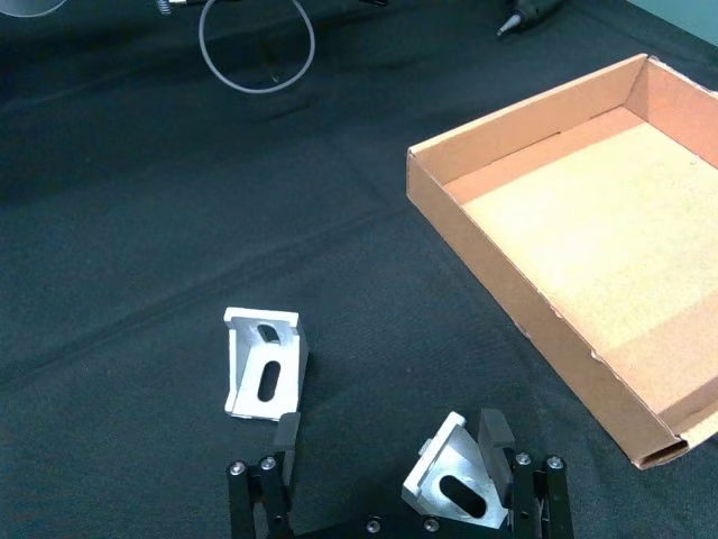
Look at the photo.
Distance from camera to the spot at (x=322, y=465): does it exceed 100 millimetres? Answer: Yes
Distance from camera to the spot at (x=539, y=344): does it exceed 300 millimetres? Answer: No
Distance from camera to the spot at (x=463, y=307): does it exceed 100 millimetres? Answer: Yes
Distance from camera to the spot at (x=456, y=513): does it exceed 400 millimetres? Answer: No
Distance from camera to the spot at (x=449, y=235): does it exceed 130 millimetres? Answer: Yes
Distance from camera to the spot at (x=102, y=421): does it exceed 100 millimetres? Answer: Yes
